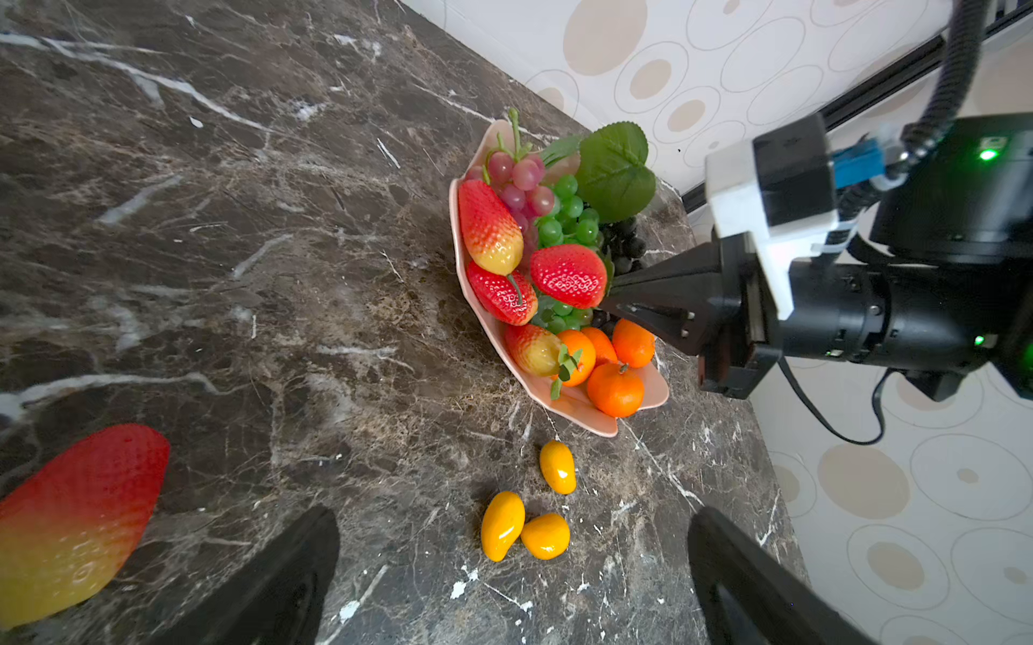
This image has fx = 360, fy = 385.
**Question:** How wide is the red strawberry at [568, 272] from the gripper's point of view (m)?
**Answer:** ~0.048 meters

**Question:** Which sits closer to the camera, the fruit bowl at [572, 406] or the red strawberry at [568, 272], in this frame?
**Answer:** The red strawberry

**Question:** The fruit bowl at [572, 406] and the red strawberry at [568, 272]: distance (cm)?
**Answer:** ~9.3 centimeters

